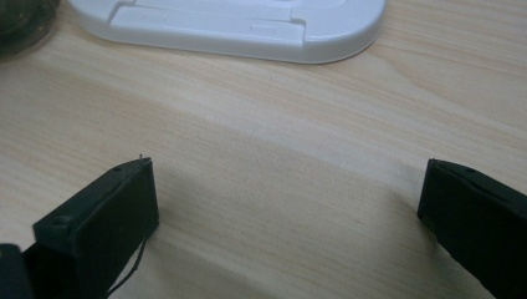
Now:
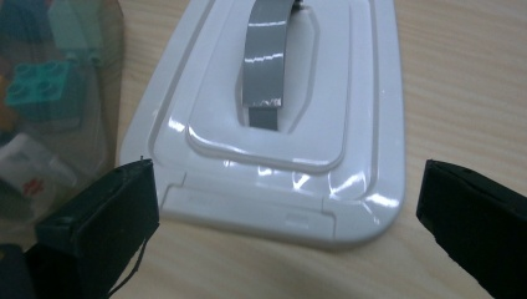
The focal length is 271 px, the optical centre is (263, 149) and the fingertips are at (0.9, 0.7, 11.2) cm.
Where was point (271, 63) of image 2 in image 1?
out of view
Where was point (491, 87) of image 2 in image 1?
out of view
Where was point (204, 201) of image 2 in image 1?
[158, 17]
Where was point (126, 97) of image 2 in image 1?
out of view
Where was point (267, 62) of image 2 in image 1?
out of view
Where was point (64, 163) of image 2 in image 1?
out of view
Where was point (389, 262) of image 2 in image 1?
[369, 74]
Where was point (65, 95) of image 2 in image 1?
out of view
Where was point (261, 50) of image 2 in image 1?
out of view
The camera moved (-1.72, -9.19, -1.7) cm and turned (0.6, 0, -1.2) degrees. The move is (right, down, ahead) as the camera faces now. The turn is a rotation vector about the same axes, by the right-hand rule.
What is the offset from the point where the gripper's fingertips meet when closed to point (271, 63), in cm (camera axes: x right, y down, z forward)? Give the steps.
Match in image 1: out of view, so can't triangulate
Estimated depth ~ 15.3 cm
Right of the camera = (x - centre x) * depth / focal length = (271 - 263) * 15.3 / 271 = 0.5 cm
Down from the camera = (y - centre y) * depth / focal length = (63 - 149) * 15.3 / 271 = -4.9 cm
Offset = (right, down, depth) - fingertips = (0.5, -4.9, 15.3) - (0.9, 0.7, 11.2) = (-0.4, -5.6, 4.1) cm
If I closed now, would that point be between the fingertips? no
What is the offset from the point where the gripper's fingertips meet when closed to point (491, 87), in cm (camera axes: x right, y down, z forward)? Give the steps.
Match in image 1: out of view, so can't triangulate
Estimated depth ~ 19.8 cm
Right of the camera ~ 16.9 cm
Down from the camera ~ -4.5 cm
Offset = (right, down, depth) - fingertips = (16.9, -4.5, 19.8) - (0.9, 0.7, 11.2) = (16.0, -5.2, 8.6) cm
If I closed now, would that point be between the fingertips? no
